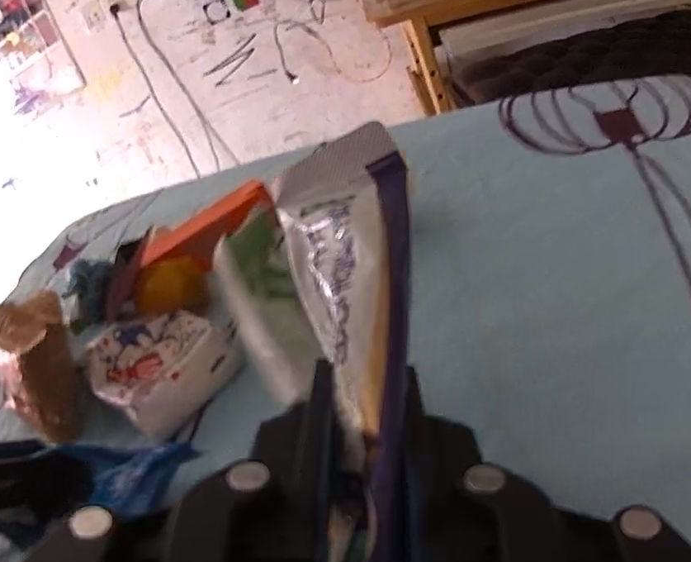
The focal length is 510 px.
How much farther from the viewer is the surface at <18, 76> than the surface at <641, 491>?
That's about 1390 millimeters.

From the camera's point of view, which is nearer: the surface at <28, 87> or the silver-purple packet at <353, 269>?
The silver-purple packet at <353, 269> is nearer the lens.

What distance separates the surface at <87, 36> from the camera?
1410 millimeters, roughly.

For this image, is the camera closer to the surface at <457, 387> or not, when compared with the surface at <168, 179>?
Yes

